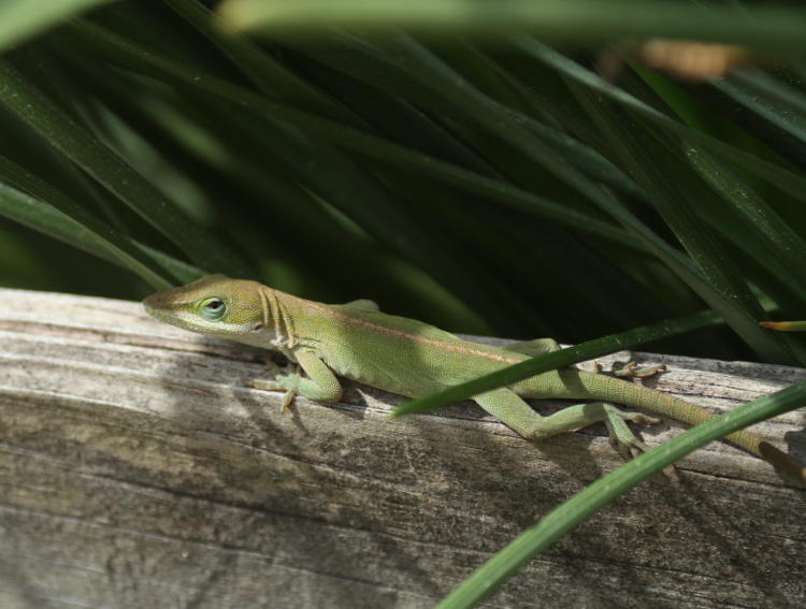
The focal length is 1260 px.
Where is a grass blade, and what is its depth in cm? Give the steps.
Pixel: (559, 362)
Edges: (391, 414), (714, 314)
Size in the image = sqrt((714 - 391)**2 + (414 - 314)**2) = 338 px
Real size ~ 4.4 cm
Depth = focal length * real size / size in the image = 1260 * 4.4 / 338 = 16.4 cm
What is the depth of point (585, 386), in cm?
19.2
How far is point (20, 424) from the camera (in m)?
0.198
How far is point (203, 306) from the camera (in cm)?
22.0
